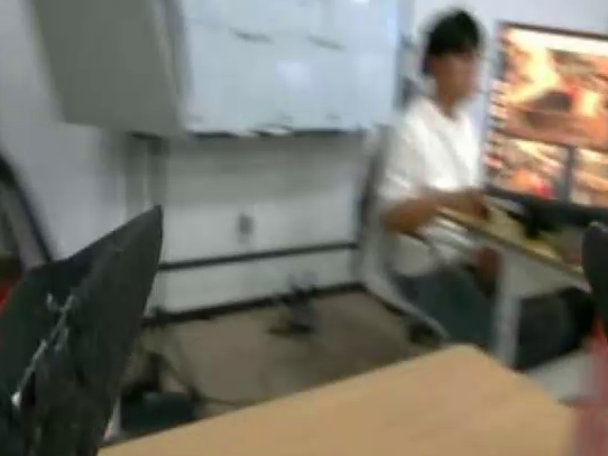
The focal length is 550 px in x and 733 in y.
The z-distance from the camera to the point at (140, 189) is 2738 millimetres.
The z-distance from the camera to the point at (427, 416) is 744 millimetres.
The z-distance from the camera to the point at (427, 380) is 830 millimetres.
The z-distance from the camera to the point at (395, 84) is 3212 millimetres.
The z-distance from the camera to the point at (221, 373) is 2444 millimetres.
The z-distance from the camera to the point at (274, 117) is 2851 millimetres.
